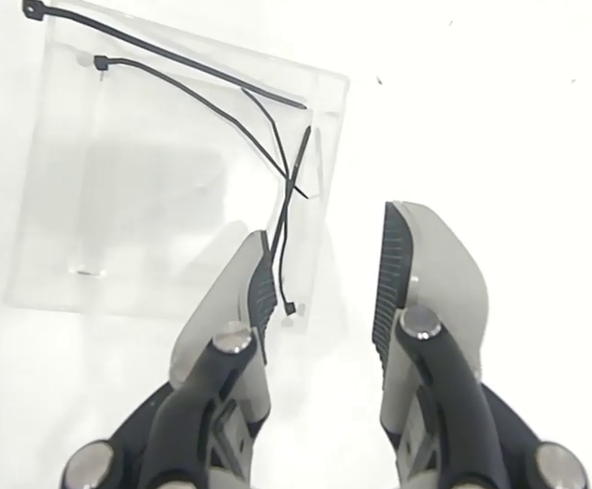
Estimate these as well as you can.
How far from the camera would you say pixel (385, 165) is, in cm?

18.6 centimetres, roughly.

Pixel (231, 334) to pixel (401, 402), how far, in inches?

~1.6 inches

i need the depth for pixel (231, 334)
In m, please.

0.092 metres from the camera.

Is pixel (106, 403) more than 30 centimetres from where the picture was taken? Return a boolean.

False

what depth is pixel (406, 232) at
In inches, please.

Roughly 4.2 inches.

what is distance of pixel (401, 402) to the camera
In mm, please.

The depth is 85 millimetres.

